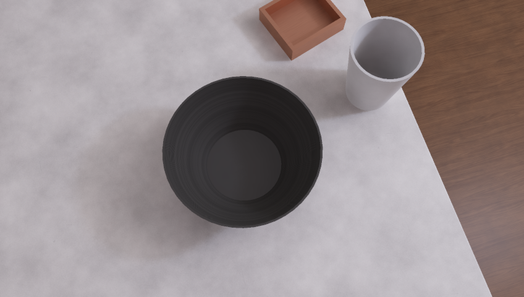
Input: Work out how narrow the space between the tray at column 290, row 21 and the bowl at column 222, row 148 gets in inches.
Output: about 3.2 in
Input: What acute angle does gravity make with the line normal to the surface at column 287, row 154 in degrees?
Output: about 51 deg
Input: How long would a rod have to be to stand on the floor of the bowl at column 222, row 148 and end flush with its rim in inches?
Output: about 2.3 in
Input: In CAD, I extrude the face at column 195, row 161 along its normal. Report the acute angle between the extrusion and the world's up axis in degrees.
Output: about 52 deg
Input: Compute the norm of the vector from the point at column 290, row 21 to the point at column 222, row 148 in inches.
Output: about 7.9 in
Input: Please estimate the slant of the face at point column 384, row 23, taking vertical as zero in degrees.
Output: about 7 deg
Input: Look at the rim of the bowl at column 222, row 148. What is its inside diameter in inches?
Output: about 6.7 in
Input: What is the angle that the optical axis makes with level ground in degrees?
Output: about 71 deg
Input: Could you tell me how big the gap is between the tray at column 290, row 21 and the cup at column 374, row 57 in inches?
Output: about 2.3 in
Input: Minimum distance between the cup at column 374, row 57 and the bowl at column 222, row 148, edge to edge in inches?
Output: about 2.5 in
